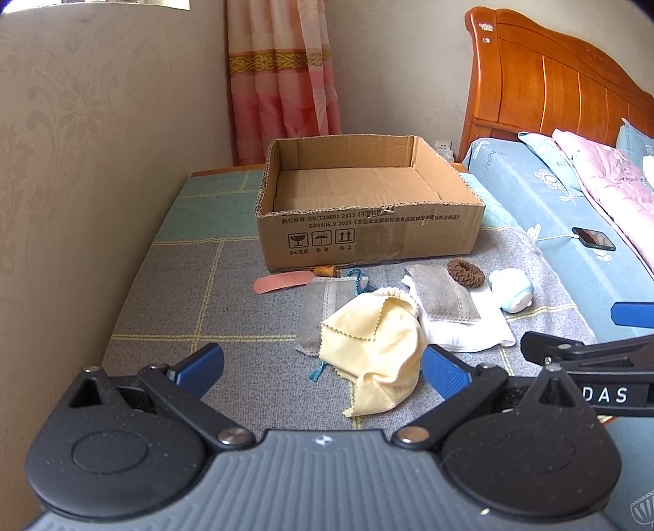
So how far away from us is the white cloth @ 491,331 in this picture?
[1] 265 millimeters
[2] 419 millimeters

1

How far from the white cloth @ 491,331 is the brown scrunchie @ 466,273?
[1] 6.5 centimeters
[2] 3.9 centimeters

1

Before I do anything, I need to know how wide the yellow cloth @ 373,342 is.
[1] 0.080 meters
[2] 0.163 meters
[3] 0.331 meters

1

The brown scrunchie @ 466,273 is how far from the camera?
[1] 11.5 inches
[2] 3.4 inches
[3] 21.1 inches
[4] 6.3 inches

1

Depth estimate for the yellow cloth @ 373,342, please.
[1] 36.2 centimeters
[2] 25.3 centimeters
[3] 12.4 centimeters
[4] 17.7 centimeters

2

